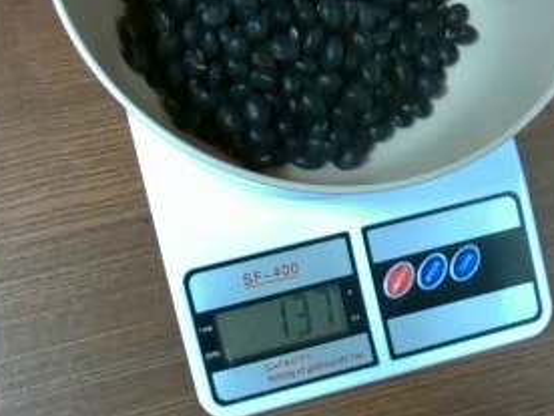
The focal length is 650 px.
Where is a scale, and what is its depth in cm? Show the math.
Pixel: (344, 288)
Endpoints: (168, 273), (526, 185)
Span in pixels = sqrt((526 - 168)**2 + (273 - 185)**2) = 369 px
Actual span ~ 15.1 cm
Distance = focal length * actual span / span in pixels = 650 * 15.1 / 369 = 26.6 cm
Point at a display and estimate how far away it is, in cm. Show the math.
Pixel: (300, 318)
Endpoints: (219, 341), (343, 307)
Span in pixels = sqrt((343 - 219)**2 + (341 - 307)**2) = 129 px
Actual span ~ 5.1 cm
Distance = focal length * actual span / span in pixels = 650 * 5.1 / 129 = 25.7 cm
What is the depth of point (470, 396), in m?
0.28
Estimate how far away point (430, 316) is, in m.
0.27
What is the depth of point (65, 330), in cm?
27.1
